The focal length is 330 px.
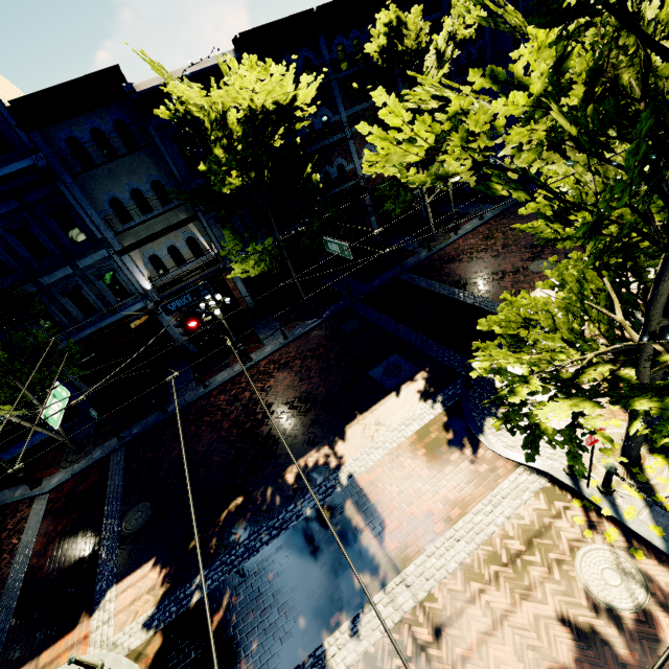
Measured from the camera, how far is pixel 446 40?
14133mm

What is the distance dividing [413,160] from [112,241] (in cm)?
1646

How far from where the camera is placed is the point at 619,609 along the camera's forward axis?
223 inches

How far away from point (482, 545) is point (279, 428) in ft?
23.2

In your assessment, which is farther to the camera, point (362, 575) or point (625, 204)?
point (362, 575)

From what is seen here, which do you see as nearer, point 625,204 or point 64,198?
point 625,204

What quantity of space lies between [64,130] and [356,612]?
19084 millimetres

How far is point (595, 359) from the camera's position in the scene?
5.46 meters

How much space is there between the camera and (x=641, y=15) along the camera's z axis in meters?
3.57

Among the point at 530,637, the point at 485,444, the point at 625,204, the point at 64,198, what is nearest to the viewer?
the point at 625,204

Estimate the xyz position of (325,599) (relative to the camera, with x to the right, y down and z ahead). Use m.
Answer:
(-0.19, 5.75, 7.26)

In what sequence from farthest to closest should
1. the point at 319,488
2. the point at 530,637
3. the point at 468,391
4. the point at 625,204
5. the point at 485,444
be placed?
the point at 468,391
the point at 319,488
the point at 485,444
the point at 530,637
the point at 625,204

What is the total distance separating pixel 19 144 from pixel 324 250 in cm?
1254

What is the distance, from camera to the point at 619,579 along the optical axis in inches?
235

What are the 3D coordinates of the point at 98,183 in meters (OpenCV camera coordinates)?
(-10.24, -6.56, 14.53)

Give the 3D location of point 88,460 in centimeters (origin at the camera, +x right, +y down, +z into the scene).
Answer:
(-1033, 528, 1403)

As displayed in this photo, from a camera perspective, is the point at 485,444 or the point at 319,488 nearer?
the point at 485,444

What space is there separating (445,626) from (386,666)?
4.24 ft

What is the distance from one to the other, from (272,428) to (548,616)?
8.72 meters

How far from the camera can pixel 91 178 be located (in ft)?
47.1

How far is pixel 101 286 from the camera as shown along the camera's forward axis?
15906mm

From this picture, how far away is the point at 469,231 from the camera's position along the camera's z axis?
62.2ft

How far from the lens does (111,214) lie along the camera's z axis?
15.1m
